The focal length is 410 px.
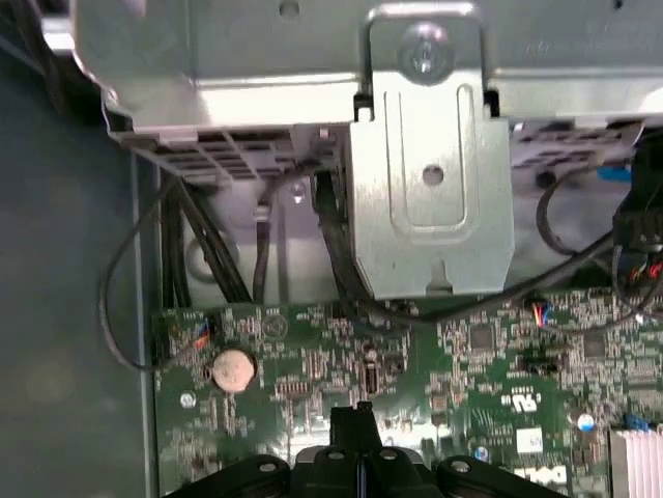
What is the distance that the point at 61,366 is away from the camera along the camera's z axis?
0.439ft

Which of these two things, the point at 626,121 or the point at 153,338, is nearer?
the point at 626,121

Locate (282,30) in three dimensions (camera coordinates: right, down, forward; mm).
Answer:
(-14, -66, 121)

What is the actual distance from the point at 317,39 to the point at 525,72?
6.4 centimetres

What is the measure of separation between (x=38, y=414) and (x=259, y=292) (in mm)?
109

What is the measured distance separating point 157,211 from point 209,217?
0.087 ft

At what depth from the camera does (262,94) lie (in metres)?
0.12

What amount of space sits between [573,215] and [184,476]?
0.24 metres

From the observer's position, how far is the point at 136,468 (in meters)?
0.18

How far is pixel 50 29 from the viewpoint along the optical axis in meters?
0.06

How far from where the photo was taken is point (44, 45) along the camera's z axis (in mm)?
110

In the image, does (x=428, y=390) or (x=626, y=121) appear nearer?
(x=626, y=121)

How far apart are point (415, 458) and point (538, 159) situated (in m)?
0.15

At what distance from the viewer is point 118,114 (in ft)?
0.41

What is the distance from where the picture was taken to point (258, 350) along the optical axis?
202 millimetres

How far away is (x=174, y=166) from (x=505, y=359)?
180mm

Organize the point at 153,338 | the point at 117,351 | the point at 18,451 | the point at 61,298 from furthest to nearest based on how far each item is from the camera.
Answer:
the point at 153,338
the point at 117,351
the point at 61,298
the point at 18,451

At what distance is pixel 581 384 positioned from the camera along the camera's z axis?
0.676 feet

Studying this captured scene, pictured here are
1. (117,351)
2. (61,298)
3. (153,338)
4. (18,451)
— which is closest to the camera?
(18,451)

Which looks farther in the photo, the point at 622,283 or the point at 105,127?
the point at 622,283

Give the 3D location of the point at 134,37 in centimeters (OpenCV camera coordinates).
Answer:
(-3.9, -4.3, 8.1)

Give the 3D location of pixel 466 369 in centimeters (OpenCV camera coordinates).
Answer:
(6.9, 5.8, 20.5)

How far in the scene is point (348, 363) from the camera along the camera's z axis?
0.20m
